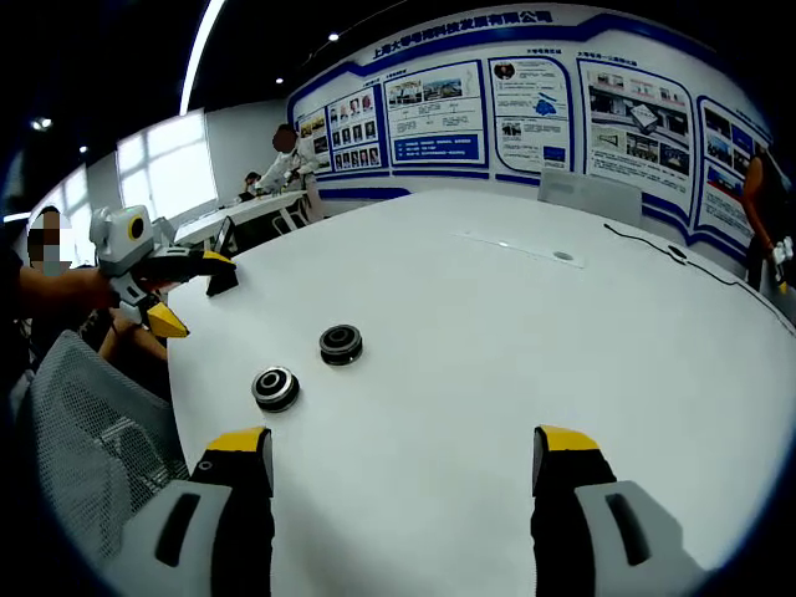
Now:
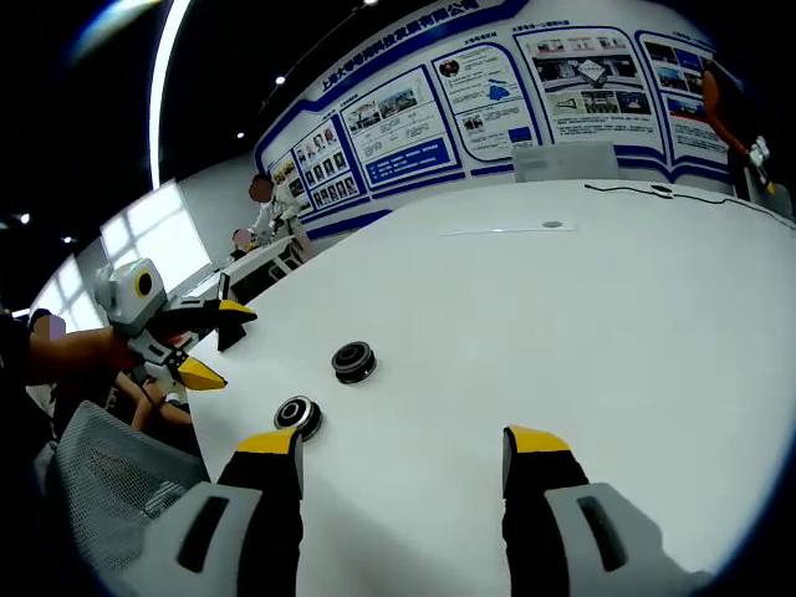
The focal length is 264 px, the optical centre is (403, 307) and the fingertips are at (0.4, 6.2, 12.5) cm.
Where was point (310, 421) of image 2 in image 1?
[289, 394]
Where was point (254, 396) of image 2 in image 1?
[235, 352]
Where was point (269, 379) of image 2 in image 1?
[252, 339]
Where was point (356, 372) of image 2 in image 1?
[342, 356]
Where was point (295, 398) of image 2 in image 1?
[276, 368]
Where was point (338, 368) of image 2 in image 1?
[325, 348]
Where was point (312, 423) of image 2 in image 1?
[290, 396]
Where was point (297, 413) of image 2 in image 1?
[277, 384]
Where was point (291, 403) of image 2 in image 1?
[272, 372]
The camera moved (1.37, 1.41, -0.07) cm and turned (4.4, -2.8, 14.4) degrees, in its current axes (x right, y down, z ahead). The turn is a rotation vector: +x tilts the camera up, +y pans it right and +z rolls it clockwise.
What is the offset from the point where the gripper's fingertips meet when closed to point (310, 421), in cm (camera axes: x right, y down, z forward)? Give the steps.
Match in image 1: (289, 394)
Lens distortion: large, but it has little effect on this depth
Corrected for the turn = (289, 394) rotated by (-4.4, 2.8, -14.4) degrees = (328, 440)
Disparity in y = 440 − 421 = 19 px
Pixels from centre = 440 − 307 = 133 px
Depth = (focal length × move down − pixels from centre × move ahead) / disparity = (264 × 1.41 − 133 × (-0.07)) / 19 = (372.24 − (-9.31)) / 19 = 381.55 / 19 = 20.1 cm
Right of the camera ≈ -7.9 cm
Down from the camera ≈ 9.8 cm
From the fingertips = (right, down, depth) − fingertips = (-7.9, 9.8, 20.1) − (0.4, 6.2, 12.5) = (-8.3, 3.6, 7.6) cm
Between the fingers? no
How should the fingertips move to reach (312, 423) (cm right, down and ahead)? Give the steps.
Match in image 1: (290, 396)
Lens distortion: large, but it has little effect on this depth
Corrected for the turn = (290, 396) rotated by (-4.4, 2.8, -14.4) degrees = (330, 442)
Disparity in y = 442 − 423 = 19 px
Pixels from centre = 442 − 307 = 135 px
Depth = (focal length × move down − pixels from centre × move ahead) / disparity = (264 × 1.41 − 135 × (-0.07)) / 19 = (372.24 − (-9.45)) / 19 = 381.69 / 19 = 20.1 cm
Right of the camera ≈ -7.7 cm
Down from the camera ≈ 9.9 cm
From the fingertips = (right, down, depth) − fingertips = (-7.7, 9.9, 20.1) − (0.4, 6.2, 12.5) = (-8.1, 3.7, 7.6) cm
Between the fingers? no
